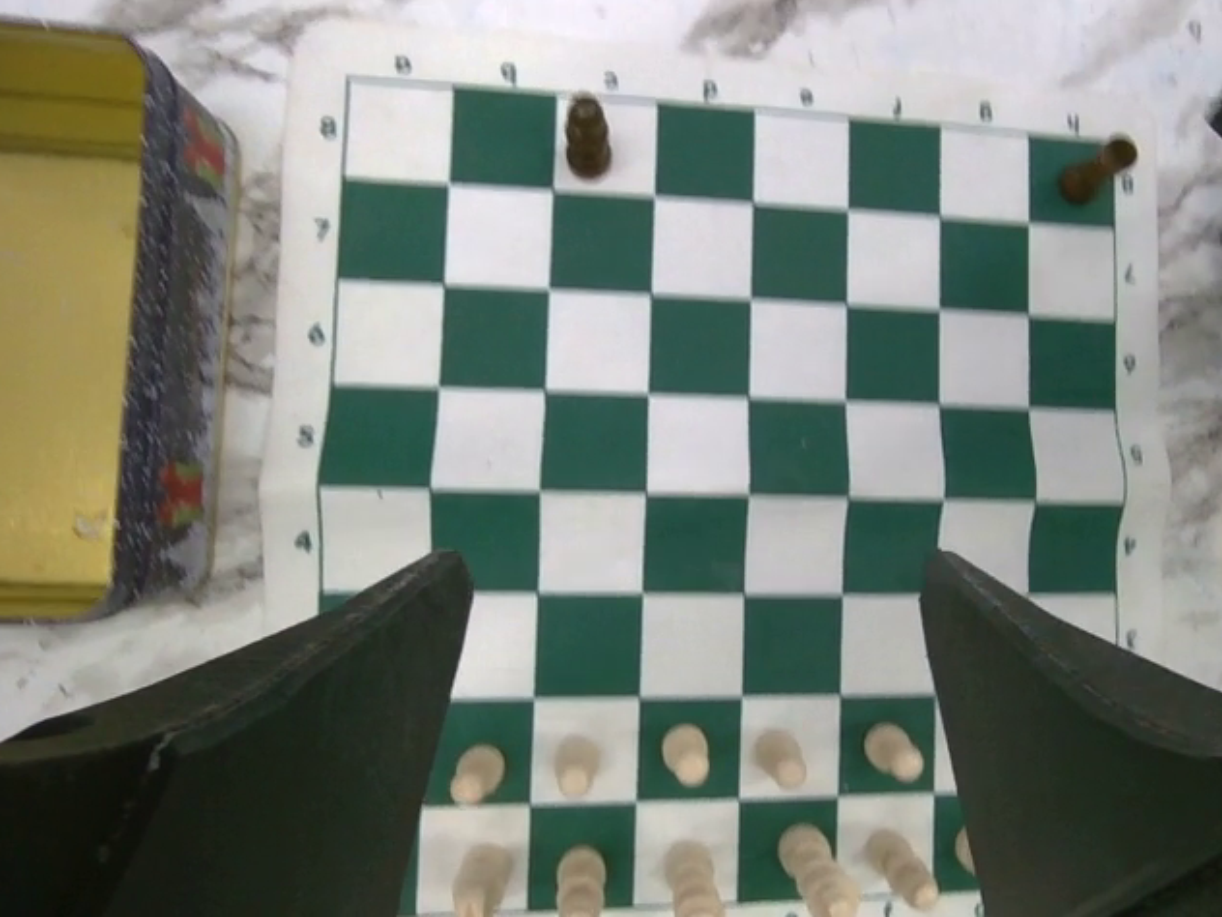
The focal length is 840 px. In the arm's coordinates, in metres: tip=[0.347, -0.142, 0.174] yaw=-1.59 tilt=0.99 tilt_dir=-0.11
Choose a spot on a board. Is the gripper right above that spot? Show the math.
Board: pixel (698, 405)
Where the gripper would land: (649, 562)
Offset right in the picture ~ 0.018 m
Offset up in the picture ~ 0.057 m
Picture right, in the arm's axes = (cos(yaw), sin(yaw)) = (cos(-1.59), sin(-1.59)) = (-0.019, -1.000)
Picture up, in the arm's axes = (-sin(yaw), cos(yaw)) = (1.000, -0.019)
Move = offset right * picture right + offset up * picture up = 0.018 * (-0.019, -1.000) + 0.057 * (1.000, -0.019) = (0.057, -0.019) m
New position = tip + move = (0.347, -0.142) + (0.057, -0.019) = (0.404, -0.161) m
Length of the move = sqrt(0.057**2 + (-0.019)**2) = 0.060 m
Lined up (within 0.02 m)? 0.060 >= 0.02, so no
